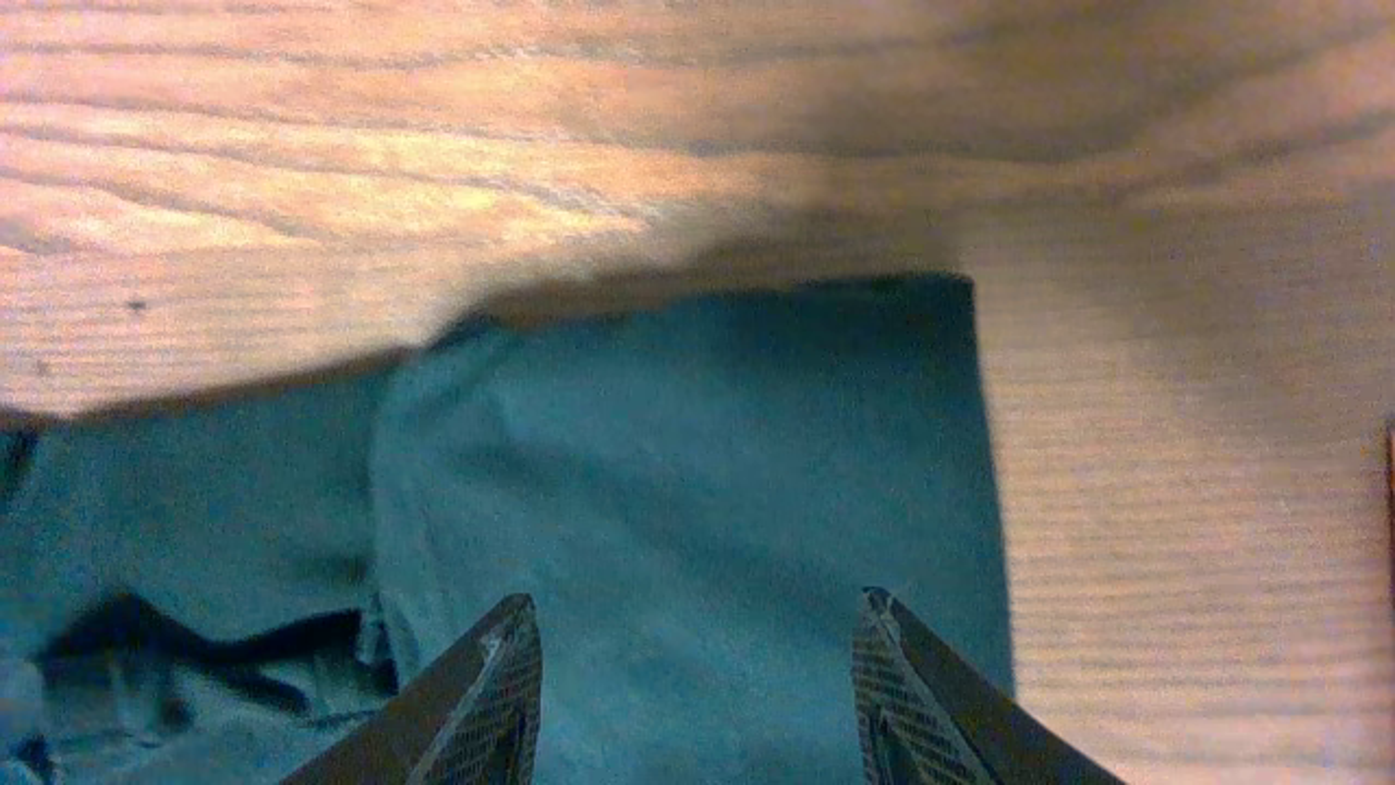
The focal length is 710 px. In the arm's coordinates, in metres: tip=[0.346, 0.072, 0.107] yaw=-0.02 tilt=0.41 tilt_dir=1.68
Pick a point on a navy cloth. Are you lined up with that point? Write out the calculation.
Navy cloth: at (685, 467)
Where the gripper would land: (714, 499)
Error right in the image ≈ -0.008 m
Error up in the image ≈ 0.010 m
Image right, in the arm's axes = (cos(yaw), sin(yaw)) = (cos(-0.02), sin(-0.02)) = (1.000, -0.020)
Image up, in the arm's axes = (-sin(yaw), cos(yaw)) = (0.020, 1.000)
Move = error right × image right + error up × image up = -0.008 × (1.000, -0.020) + 0.010 × (0.020, 1.000) = (-0.008, 0.010) m
Target = tip + move = (0.346, 0.072) + (-0.008, 0.010) = (0.338, 0.082) m
Length of the move = √((-0.008)² + 0.010²) = 0.013 m
Lined up (within 0.02 m)? 0.013 < 0.02, so yes
